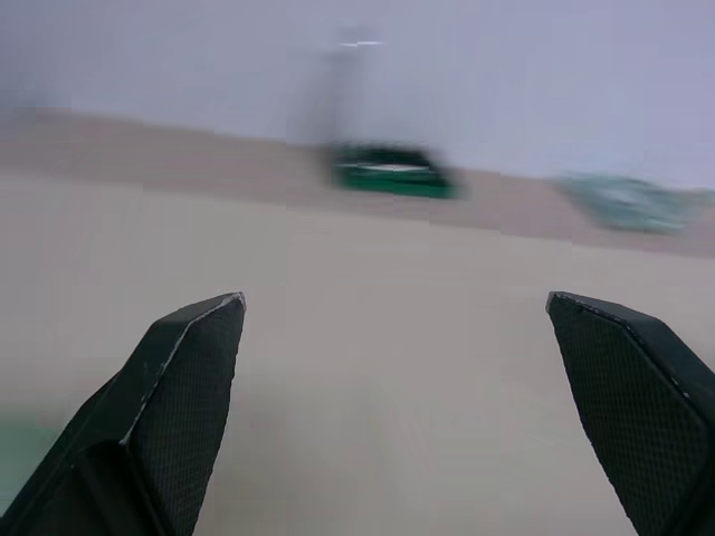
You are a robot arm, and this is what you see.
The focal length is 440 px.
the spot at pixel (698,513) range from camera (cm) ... 6
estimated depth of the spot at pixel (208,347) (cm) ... 8
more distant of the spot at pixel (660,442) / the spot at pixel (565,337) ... spot at pixel (565,337)
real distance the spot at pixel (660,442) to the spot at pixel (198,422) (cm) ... 7
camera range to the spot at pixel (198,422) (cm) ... 7
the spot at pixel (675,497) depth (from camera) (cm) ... 6
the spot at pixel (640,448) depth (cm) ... 7
